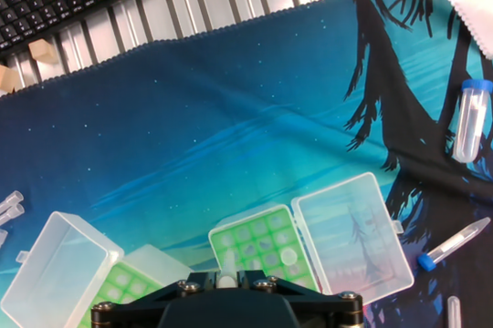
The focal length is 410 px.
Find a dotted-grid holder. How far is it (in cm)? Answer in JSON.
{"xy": [260, 238], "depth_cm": 41.7}
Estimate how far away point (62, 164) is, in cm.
55.9
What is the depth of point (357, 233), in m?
0.542
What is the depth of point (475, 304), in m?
0.539
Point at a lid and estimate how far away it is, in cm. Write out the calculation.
Position in the image: (343, 221)
Opposite edges: (332, 187), (374, 300)
Span in the image = √((374 − 332)² + (300 − 187)²) = 121 px
True span ≈ 15.7 cm
Depth = focal length × true span / span in the image = 410 × 15.7 / 121 = 53.2 cm
